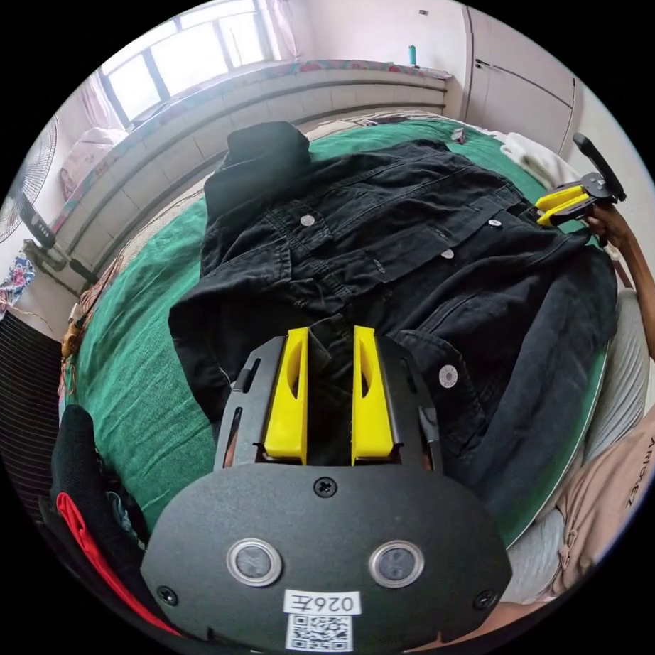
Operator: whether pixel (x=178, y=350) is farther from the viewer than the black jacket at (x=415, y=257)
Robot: no
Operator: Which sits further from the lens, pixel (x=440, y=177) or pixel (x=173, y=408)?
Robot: pixel (x=440, y=177)
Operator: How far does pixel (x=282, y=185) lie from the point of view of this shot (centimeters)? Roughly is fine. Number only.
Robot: 27
